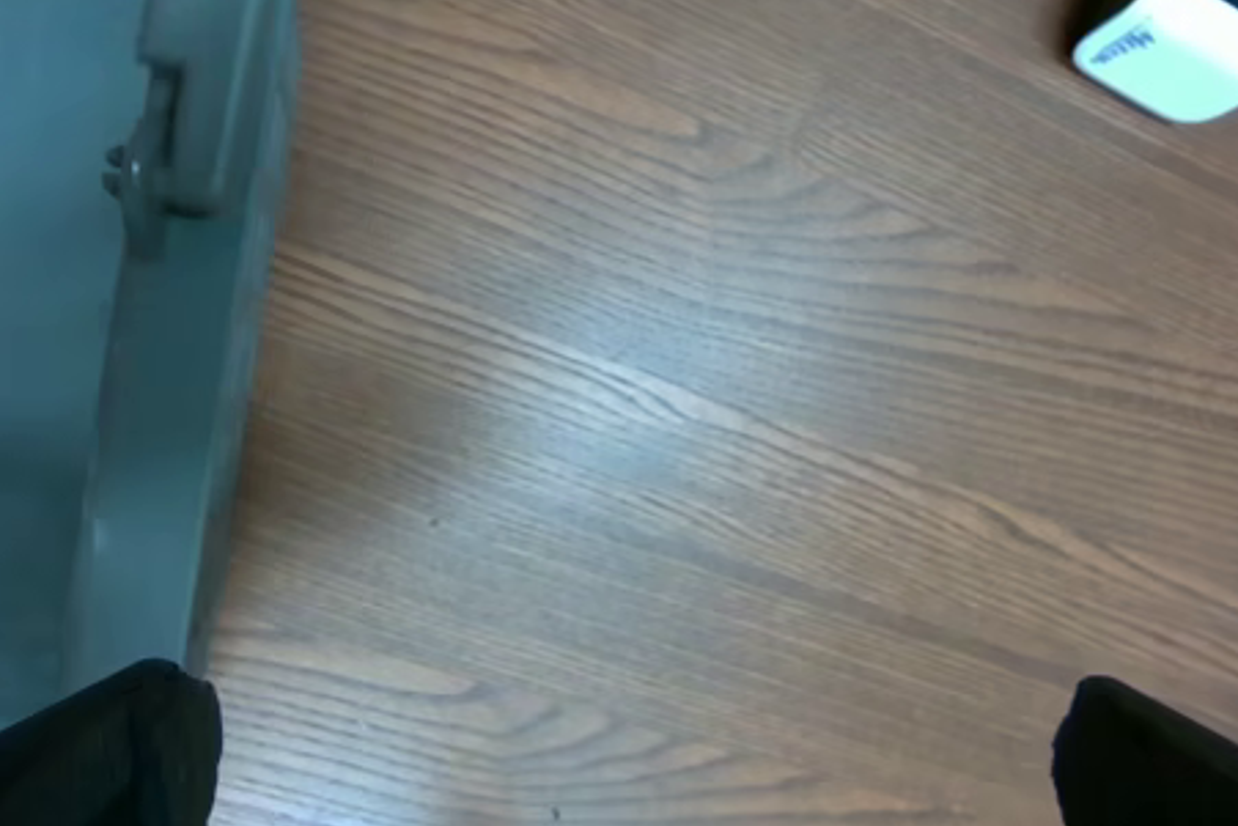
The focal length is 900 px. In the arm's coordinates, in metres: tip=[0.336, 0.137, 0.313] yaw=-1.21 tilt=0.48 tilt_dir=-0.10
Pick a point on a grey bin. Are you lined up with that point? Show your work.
Grey bin: at (6, 314)
Going straight down, the gripper lands at: (466, 454)
Gap right in the image: about -0.185 m
Gap up in the image: about 0.059 m
Image right, in the arm's axes = (cos(yaw), sin(yaw)) = (cos(-1.21), sin(-1.21)) = (0.353, -0.936)
Image up, in the arm's axes = (-sin(yaw), cos(yaw)) = (0.936, 0.353)
Move = gap right * image right + gap up * image up = -0.185 * (0.353, -0.936) + 0.059 * (0.936, 0.353) = (-0.010, 0.194) m
New position = tip + move = (0.336, 0.137) + (-0.010, 0.194) = (0.326, 0.331) m
Distance to move = sqrt((-0.010)^2 + 0.194^2) = 0.194 m
Lined up (within 0.02 m)? 0.194 >= 0.02, so no
